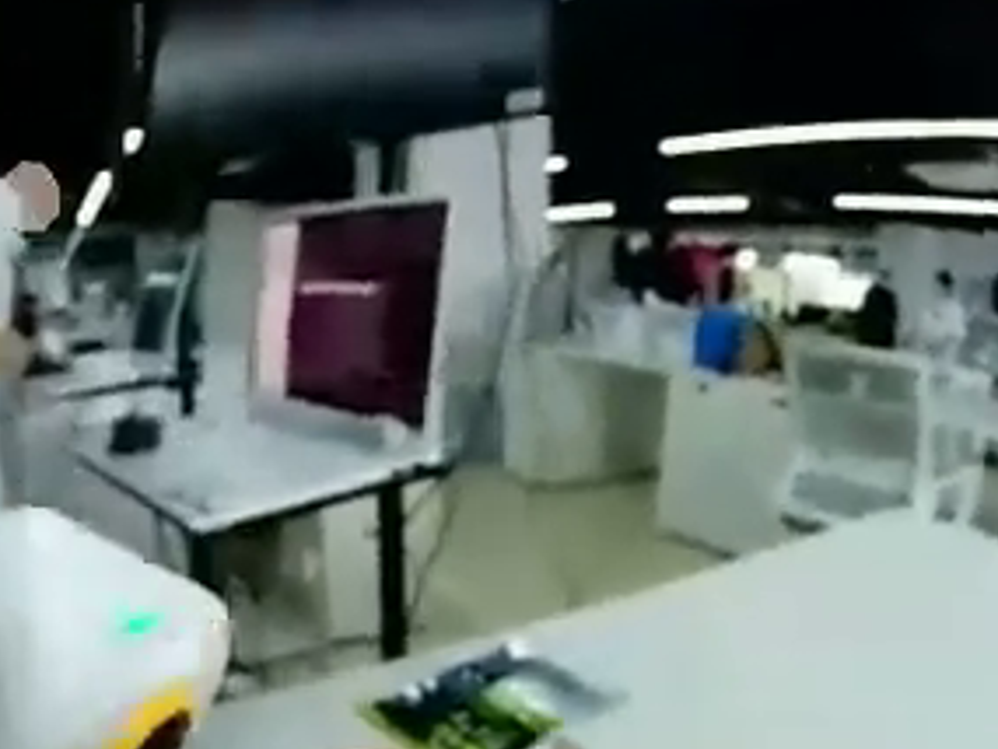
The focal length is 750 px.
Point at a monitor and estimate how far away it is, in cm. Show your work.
Position in the image: (348, 274)
Edge pixels: (341, 416), (355, 203)
Span in pixels = sqrt((355 - 341)^2 + (416 - 203)^2) = 213 px
Real span: about 22.9 cm
Depth = focal length * real span / span in pixels = 750 * 22.9 / 213 = 80.6 cm
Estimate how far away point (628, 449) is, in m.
3.936
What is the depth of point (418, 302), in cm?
68.5
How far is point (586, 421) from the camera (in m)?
3.808
